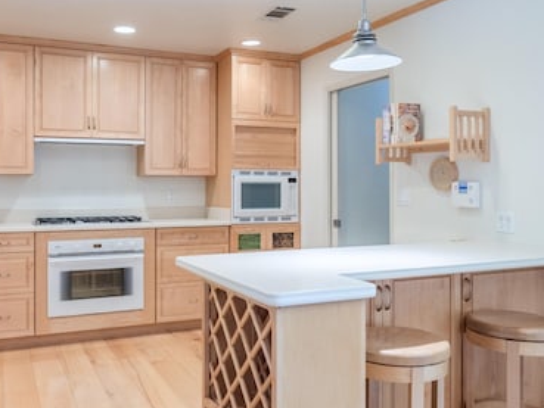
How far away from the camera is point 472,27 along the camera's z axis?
318 cm

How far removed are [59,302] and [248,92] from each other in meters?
2.30

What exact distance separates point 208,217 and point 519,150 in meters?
2.98

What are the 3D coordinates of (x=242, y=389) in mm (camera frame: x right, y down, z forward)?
(-102, 629, 1899)

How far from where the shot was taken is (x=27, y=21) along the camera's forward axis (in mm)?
3841

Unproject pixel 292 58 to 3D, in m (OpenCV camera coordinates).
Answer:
(0.18, -1.30, 4.94)

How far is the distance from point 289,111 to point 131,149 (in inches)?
57.6

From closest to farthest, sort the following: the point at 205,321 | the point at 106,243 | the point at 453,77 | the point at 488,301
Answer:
the point at 205,321 < the point at 488,301 < the point at 453,77 < the point at 106,243

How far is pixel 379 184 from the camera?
4913mm

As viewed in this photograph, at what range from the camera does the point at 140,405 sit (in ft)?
10.0

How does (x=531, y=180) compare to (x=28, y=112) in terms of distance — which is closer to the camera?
(x=531, y=180)

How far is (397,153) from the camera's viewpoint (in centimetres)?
358

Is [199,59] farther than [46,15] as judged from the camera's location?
Yes

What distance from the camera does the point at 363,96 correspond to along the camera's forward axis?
4.88 m

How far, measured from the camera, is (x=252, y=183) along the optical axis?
481 cm

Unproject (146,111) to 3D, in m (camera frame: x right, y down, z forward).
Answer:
(-1.08, -0.80, 4.72)

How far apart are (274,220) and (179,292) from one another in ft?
3.43

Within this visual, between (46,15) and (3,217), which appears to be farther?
(3,217)

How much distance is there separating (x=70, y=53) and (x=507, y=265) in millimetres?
3653

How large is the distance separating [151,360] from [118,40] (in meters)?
2.48

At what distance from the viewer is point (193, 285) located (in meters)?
4.61

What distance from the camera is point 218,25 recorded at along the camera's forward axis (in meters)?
4.01

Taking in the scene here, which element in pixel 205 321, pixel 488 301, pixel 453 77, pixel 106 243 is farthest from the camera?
pixel 106 243
